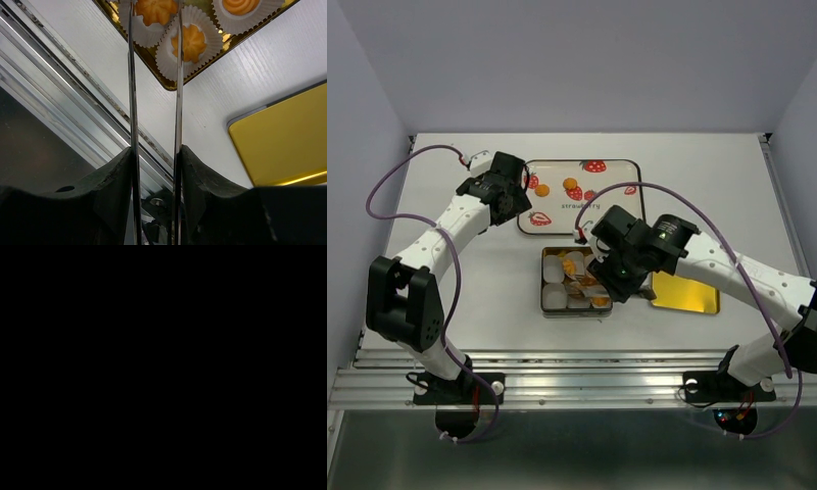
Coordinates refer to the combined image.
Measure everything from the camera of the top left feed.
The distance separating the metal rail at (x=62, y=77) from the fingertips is 22.1 centimetres.
